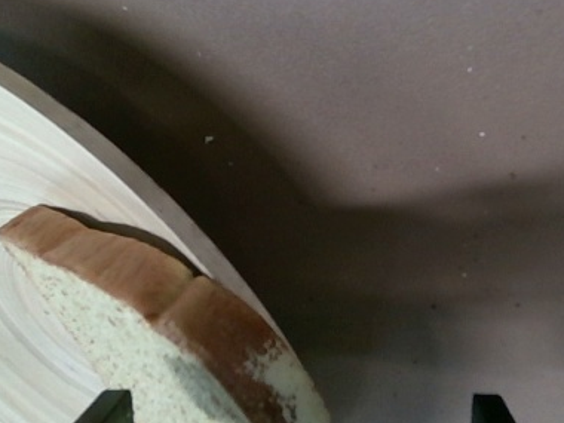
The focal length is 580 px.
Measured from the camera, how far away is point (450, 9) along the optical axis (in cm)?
12.6

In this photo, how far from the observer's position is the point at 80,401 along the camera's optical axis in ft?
1.067

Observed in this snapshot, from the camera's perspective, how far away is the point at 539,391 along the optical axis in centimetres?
17.5

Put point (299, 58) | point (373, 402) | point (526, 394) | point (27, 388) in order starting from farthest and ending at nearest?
1. point (27, 388)
2. point (373, 402)
3. point (526, 394)
4. point (299, 58)

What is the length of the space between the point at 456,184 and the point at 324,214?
0.046 metres

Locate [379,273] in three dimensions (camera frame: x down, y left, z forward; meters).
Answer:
(0.020, -0.031, 0.182)

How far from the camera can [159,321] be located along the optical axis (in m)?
0.146

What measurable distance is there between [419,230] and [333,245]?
1.24 inches

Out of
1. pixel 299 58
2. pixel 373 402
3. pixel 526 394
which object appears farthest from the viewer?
pixel 373 402

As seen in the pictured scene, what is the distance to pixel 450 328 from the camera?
7.06 inches

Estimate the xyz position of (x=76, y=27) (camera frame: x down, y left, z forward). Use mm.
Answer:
(-59, 65, 189)

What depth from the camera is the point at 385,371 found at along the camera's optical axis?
20.7 cm

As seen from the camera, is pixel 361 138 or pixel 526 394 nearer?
pixel 361 138

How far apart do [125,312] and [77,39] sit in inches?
3.63

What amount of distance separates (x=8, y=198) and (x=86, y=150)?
109 mm

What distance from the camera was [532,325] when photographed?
0.533 feet

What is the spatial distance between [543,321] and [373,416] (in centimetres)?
9.1

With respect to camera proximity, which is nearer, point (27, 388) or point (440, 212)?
point (440, 212)

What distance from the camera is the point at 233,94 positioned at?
0.171 metres

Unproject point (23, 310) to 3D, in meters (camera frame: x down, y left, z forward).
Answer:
(0.049, 0.127, 0.299)

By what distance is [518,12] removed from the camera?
11.8 centimetres

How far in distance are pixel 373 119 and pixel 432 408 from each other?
0.114 m

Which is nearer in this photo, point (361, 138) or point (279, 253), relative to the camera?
point (361, 138)
